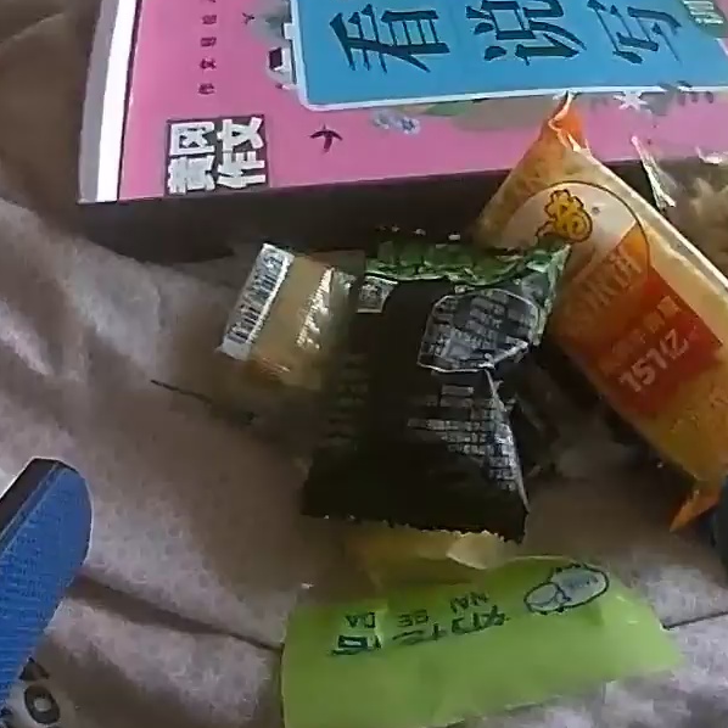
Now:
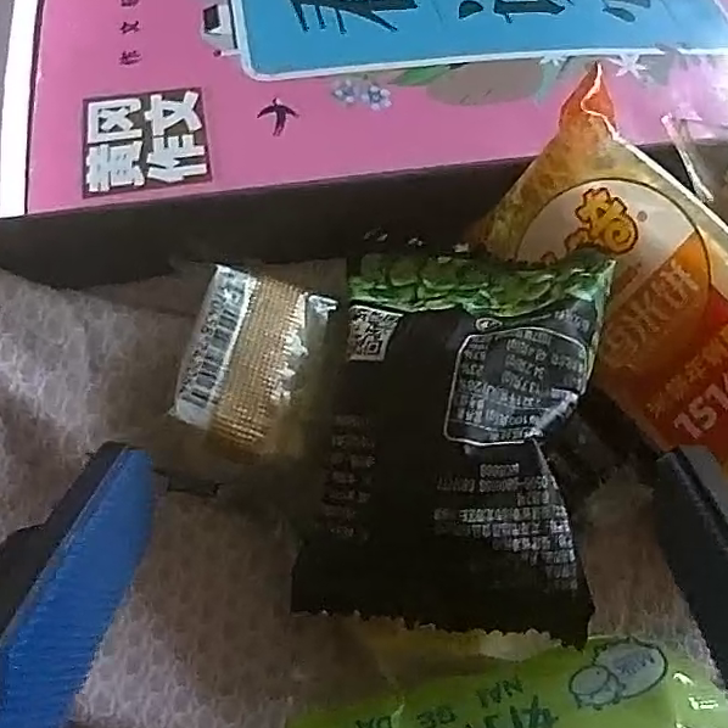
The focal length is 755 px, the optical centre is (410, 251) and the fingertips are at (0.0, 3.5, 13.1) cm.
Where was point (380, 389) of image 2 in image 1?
[375, 333]
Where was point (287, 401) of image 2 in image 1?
[310, 346]
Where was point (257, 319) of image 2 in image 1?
[291, 284]
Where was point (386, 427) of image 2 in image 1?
[378, 362]
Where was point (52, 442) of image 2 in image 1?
[126, 374]
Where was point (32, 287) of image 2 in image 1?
[119, 258]
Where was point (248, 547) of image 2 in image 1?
[272, 466]
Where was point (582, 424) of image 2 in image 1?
[548, 381]
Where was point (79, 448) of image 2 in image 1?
[146, 381]
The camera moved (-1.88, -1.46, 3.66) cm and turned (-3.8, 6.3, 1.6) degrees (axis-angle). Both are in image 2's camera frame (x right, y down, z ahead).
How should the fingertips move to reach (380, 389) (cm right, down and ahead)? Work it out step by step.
Match in image 1: (375, 333)
Lens distortion: small
Without the rotation = (375, 333) rotated by (3.8, -6.3, -1.6) degrees = (293, 285)
Shift in y = 285 - 389 = -104 px
Pixels from centre = 285 - 251 = 34 px
Depth = (focal length * move down - pixels from centre * move ahead) / shift = (755 * (-1.46) - 34 * 3.66) / (-104) = (-1102.3 - 124.44) / (-104) = -1226.74 / (-104) = 11.8 cm
Right of the camera = (x - centre x) * depth / focal length = (380 - 410) * 11.8 / 755 = -0.5 cm
Down from the camera = (y - centre y) * depth / focal length = (389 - 251) * 11.8 / 755 = 2.2 cm
Offset = (right, down, depth) - fingertips = (-0.5, 2.2, 11.8) - (0.0, 3.5, 13.1) = (-0.5, -1.3, -1.3) cm
If I closed now, would that point be between the fingertips? maybe
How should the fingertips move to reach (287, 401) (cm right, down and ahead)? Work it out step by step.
Match in image 1: (310, 346)
Lens distortion: small
Without the rotation = (310, 346) rotated by (3.8, -6.3, -1.6) degrees = (227, 301)
Shift in y = 301 - 401 = -100 px
Pixels from centre = 301 - 251 = 50 px
Depth = (focal length * move down - pixels from centre * move ahead) / shift = (755 * (-1.46) - 50 * 3.66) / (-100) = (-1102.3 - 183) / (-100) = -1285.3 / (-100) = 12.9 cm
Right of the camera = (x - centre x) * depth / focal length = (287 - 410) * 12.9 / 755 = -2.1 cm
Down from the camera = (y - centre y) * depth / focal length = (401 - 251) * 12.9 / 755 = 2.6 cm
Offset = (right, down, depth) - fingertips = (-2.1, 2.6, 12.9) - (0.0, 3.5, 13.1) = (-2.1, -0.9, -0.2) cm
If I closed now, would that point be between the fingertips? maybe
